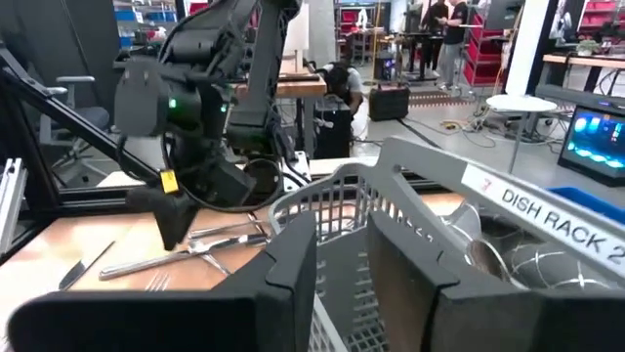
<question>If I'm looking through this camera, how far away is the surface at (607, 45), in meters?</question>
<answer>~2.79 m</answer>
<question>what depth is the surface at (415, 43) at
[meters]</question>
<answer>~4.91 m</answer>
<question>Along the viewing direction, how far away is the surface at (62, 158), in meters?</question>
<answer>~2.59 m</answer>
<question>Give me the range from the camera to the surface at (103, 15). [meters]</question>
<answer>~3.18 m</answer>
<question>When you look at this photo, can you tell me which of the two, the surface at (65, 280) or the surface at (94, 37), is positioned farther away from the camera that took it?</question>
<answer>the surface at (94, 37)</answer>
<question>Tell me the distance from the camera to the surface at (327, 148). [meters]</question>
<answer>~2.25 m</answer>
